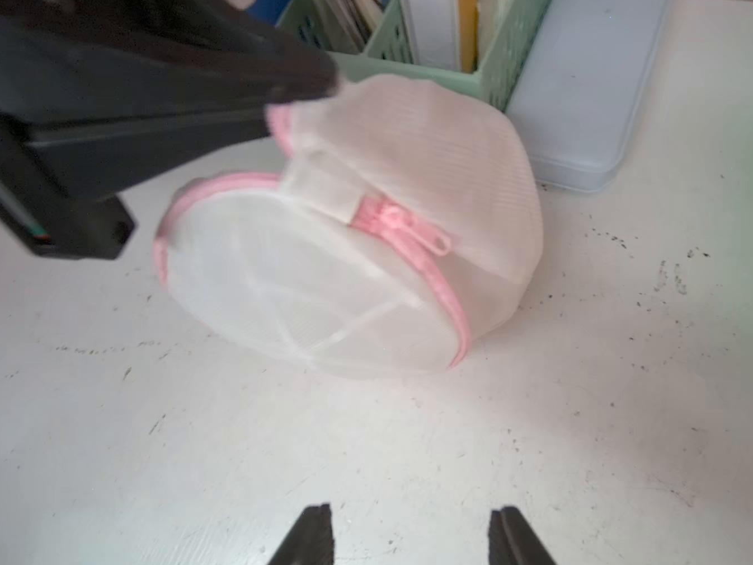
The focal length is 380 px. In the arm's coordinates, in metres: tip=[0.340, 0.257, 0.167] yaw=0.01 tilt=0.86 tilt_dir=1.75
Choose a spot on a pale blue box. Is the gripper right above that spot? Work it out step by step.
Pale blue box: pixel (584, 96)
Where the gripper would land: (466, 498)
Offset right in the image ~ 0.099 m
Offset up in the image ~ 0.255 m
Image right, in the arm's axes = (cos(yaw), sin(yaw)) = (cos(0.01), sin(0.01)) = (1.000, 0.010)
Image up, in the arm's axes = (-sin(yaw), cos(yaw)) = (-0.010, 1.000)
Move = offset right * image right + offset up * image up = 0.099 * (1.000, 0.010) + 0.255 * (-0.010, 1.000) = (0.096, 0.256) m
Goal = tip + move = (0.340, 0.257) + (0.096, 0.256) = (0.436, 0.513) m
Distance to move = sqrt(0.096**2 + 0.256**2) = 0.273 m
Lined up (within 0.02 m)? 0.273 >= 0.02, so no
